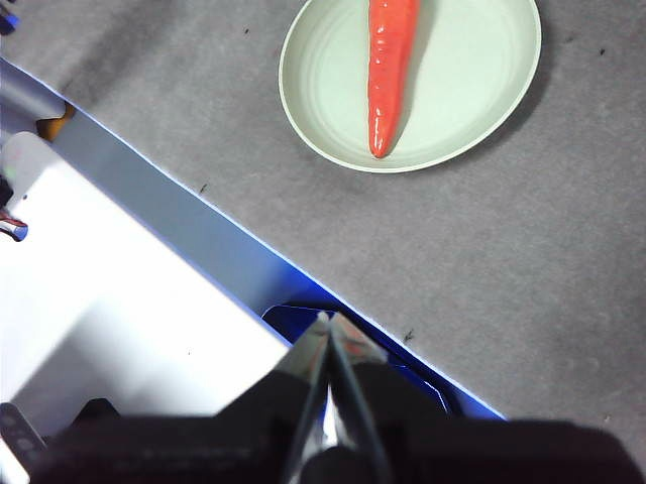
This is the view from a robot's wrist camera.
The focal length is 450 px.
Q1. What's the distance from my viewpoint to the white panel at (112, 314)? Reply in plain English.
A1. 39.8 cm or so.

Q2. Does the camera see point (374, 402) from a shorter distance than point (90, 400)? Write 1 for yes and 0 for no.
A2. 1

Q3. camera to point (371, 191) distance pls
Reply in plain English.
A3. Close to 35.6 cm.

Q4. Give the depth of point (369, 27) relative to the camera. Reply in plain English.
A4. It's about 35.5 cm away.

Q5. For the log: distance between point (369, 27) and the white panel at (112, 314)? Reply in plain English.
A5. Around 32.1 cm, point to point.

Q6. From the viewpoint of this shot, is point (31, 59) under 20 cm away? Write 1 for yes and 0 for no.
A6. 0

Q7. Estimate depth: point (57, 403). Reply in plain English.
A7. 39.4 cm or so.

Q8. Point (40, 82) — depth? Reply in plain English.
A8. About 49.8 cm from the camera.

